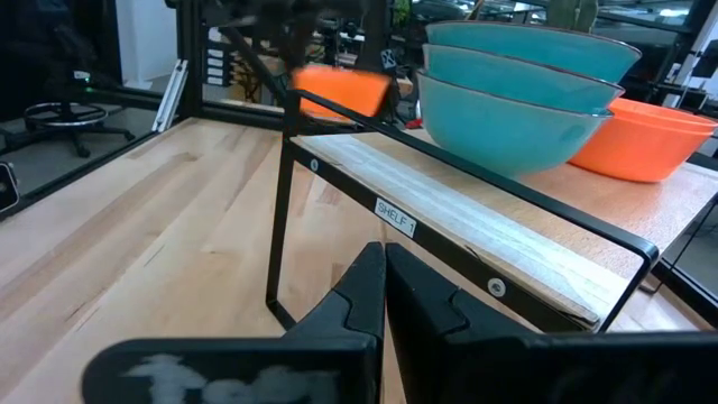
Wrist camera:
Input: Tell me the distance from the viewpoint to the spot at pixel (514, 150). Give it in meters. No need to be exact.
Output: 0.20 m.
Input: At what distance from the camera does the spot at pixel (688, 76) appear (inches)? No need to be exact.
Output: 139 in.
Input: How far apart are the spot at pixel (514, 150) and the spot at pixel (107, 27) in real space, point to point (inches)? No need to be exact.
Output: 129 in.
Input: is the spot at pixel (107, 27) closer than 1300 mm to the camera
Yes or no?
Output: No.
